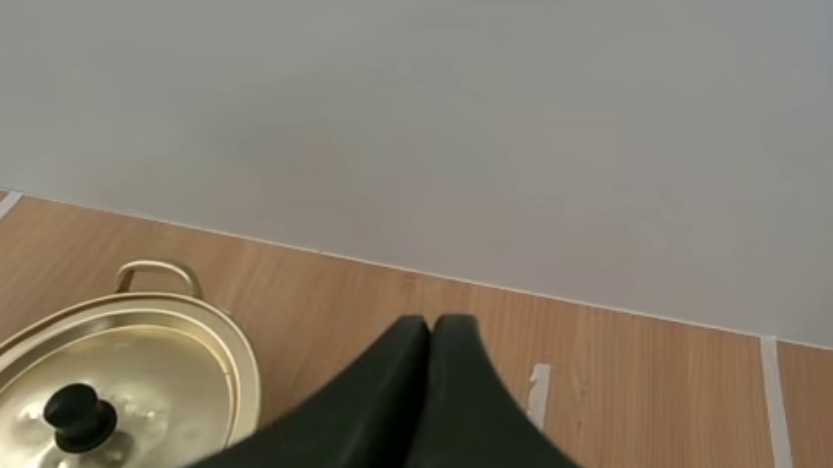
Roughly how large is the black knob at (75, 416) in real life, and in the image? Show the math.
Physical size ~ 3.3 cm
Edge pixels: (53, 394), (101, 442)
Size in pixels = sqrt((101 - 53)**2 + (442 - 394)**2) = 68 px
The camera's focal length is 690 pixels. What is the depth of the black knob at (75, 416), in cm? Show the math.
Distance from the camera = focal length * physical size / size in pixels = 690 * 3.3 / 68 = 33.5 cm
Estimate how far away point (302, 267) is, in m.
0.528
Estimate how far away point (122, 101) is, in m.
0.460
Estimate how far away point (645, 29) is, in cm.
34.9
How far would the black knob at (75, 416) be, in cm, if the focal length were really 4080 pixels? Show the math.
Distance from the camera = focal length * physical size / size in pixels = 4080 * 3.3 / 68 = 198.0 cm
